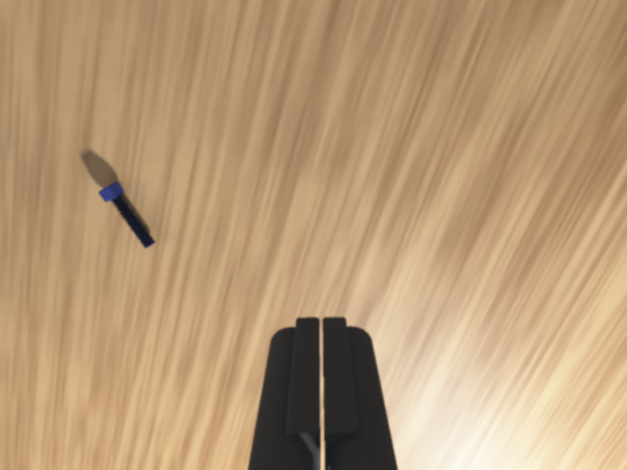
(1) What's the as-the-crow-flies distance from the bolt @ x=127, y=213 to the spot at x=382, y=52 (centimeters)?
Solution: 13.3 centimetres.
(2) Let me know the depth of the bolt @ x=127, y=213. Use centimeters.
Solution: 18.9 centimetres.
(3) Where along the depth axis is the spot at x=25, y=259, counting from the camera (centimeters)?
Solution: 20.4 centimetres.
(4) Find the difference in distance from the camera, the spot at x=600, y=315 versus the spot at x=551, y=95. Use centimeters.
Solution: 4.2 centimetres.
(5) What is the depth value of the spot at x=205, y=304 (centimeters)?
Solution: 21.5 centimetres.
